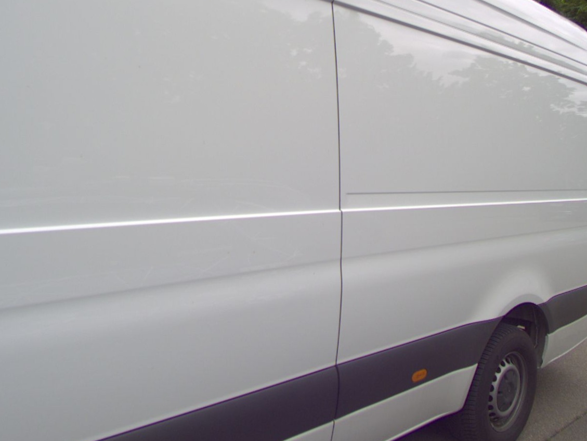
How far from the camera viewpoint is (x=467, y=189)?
2.54 meters

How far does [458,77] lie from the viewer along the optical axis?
2470 millimetres

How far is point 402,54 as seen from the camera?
204 centimetres

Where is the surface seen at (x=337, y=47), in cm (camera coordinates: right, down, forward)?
(15, -55, 167)

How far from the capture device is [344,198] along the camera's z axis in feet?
6.60

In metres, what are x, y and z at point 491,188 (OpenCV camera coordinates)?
(1.03, -0.16, 2.65)

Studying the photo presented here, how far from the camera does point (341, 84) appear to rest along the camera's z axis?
1710 mm

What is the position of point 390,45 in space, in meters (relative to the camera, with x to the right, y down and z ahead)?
(0.39, -0.68, 2.04)

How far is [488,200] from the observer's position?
102 inches

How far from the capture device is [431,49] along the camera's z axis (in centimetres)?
234

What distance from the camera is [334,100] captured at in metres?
1.67

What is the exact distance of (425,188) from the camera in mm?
2207
